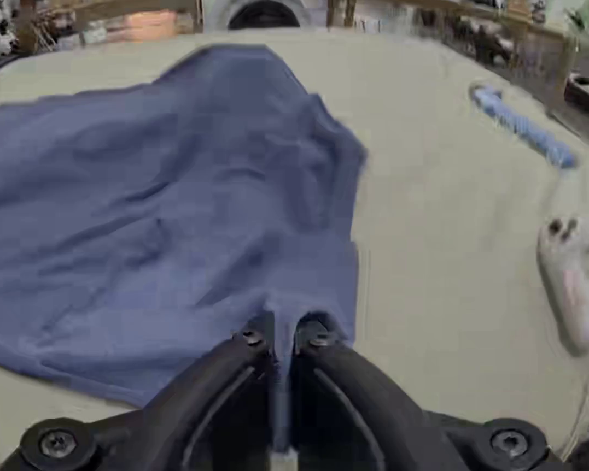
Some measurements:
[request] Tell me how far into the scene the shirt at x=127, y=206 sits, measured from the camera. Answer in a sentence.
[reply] From where the picture was taken, the shirt at x=127, y=206 is about 0.242 meters away.
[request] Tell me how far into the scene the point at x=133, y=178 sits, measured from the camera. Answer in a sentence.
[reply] From where the picture was taken, the point at x=133, y=178 is about 0.262 meters away.
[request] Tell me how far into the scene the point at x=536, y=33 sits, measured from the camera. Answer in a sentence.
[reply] From where the picture was taken, the point at x=536, y=33 is about 1.123 meters away.
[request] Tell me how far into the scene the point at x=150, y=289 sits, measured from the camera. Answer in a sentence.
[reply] From where the picture was taken, the point at x=150, y=289 is about 0.193 meters away.
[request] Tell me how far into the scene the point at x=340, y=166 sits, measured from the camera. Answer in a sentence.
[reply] From where the picture was taken, the point at x=340, y=166 is about 0.283 meters away.
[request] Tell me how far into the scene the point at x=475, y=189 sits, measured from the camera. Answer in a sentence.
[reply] From where the picture was taken, the point at x=475, y=189 is about 0.291 meters away.
